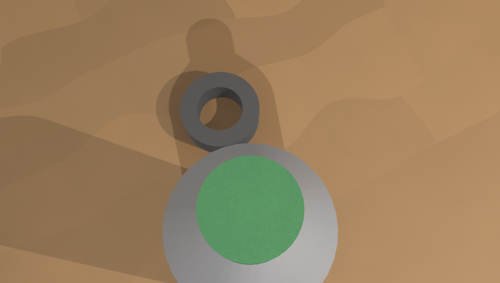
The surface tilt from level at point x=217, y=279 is 59 deg.
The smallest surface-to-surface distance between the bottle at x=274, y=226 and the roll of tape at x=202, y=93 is 0.032 m.
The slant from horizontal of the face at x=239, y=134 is 0 deg.
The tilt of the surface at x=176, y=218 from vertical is 31 deg.
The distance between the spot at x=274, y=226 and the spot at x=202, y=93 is 0.200 m.
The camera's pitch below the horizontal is 74 deg.
